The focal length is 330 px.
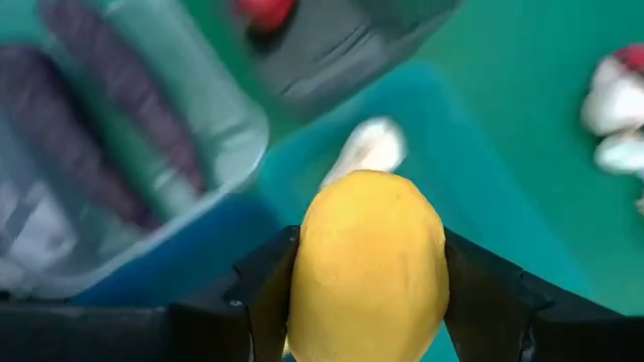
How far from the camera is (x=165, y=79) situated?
0.819 feet

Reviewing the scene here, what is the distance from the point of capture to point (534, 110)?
0.868 ft

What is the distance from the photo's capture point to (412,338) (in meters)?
0.076

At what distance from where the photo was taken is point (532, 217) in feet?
0.860

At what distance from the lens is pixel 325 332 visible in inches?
3.00

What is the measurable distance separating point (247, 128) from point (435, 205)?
15.9 cm

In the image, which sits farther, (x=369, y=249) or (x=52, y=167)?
(x=52, y=167)

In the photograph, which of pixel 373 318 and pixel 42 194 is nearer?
pixel 373 318

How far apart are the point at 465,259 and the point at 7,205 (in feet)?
1.007

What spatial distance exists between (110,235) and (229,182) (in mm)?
96

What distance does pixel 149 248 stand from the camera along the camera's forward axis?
23.5cm

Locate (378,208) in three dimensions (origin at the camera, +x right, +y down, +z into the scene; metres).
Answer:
(0.014, 0.006, 0.085)

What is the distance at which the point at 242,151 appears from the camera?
0.820 feet

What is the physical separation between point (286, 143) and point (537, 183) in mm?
206

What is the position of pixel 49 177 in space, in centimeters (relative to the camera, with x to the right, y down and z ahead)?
(-20.4, -0.6, 23.9)

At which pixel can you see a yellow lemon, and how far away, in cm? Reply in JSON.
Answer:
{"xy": [367, 266], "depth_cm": 7.8}

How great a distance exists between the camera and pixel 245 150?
9.85 inches
